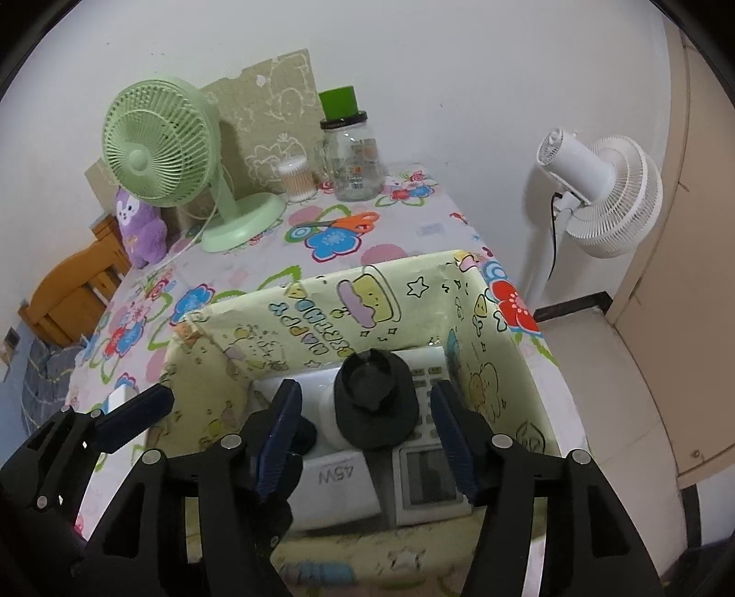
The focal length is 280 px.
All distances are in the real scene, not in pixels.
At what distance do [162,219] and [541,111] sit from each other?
0.89 m

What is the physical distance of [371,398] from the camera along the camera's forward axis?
0.556 feet

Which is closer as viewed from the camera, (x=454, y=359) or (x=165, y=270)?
(x=454, y=359)

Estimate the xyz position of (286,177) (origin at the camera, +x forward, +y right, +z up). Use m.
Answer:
(0.441, -0.137, 0.239)

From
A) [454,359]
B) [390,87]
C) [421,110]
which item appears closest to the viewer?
[454,359]

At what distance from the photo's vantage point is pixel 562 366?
883mm

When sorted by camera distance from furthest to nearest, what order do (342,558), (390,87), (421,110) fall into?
(421,110) > (390,87) > (342,558)

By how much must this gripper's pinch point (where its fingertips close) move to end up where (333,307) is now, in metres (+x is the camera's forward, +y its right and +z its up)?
(0.044, -0.021, 0.041)

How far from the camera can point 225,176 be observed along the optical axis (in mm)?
467

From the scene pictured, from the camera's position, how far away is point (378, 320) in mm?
182

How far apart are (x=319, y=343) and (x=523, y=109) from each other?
2.064ft

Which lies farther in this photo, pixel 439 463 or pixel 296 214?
pixel 296 214

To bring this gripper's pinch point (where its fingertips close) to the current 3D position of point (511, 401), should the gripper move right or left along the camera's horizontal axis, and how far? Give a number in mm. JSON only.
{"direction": "right", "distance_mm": 63}

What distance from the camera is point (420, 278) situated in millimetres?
163

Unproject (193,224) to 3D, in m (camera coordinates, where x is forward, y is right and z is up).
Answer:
(0.541, -0.395, 0.207)

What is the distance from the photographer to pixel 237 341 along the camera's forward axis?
186 mm

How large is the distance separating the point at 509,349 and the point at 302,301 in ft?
0.39

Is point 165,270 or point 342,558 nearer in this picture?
point 342,558

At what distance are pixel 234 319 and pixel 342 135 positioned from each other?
320 millimetres

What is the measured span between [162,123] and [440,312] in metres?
0.38

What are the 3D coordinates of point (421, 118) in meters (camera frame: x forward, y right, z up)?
(0.444, 0.110, 0.379)

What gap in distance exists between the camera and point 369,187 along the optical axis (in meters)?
0.41

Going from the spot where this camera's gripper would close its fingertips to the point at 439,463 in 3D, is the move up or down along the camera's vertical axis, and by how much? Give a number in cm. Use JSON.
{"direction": "down", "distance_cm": 5.1}

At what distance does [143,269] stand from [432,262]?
62.1 centimetres

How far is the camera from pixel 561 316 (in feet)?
3.33

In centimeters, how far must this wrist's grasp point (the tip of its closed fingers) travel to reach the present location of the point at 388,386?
4.1

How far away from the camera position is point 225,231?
0.42 meters
